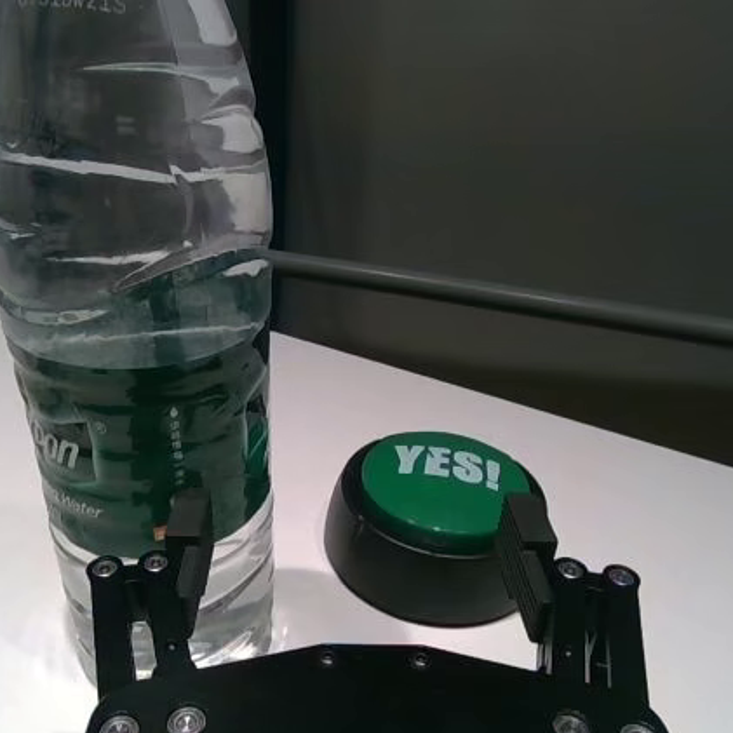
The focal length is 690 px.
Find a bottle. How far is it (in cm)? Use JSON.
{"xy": [122, 187], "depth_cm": 12.8}
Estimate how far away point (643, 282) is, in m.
0.728
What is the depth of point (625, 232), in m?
0.708
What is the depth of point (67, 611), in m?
0.246
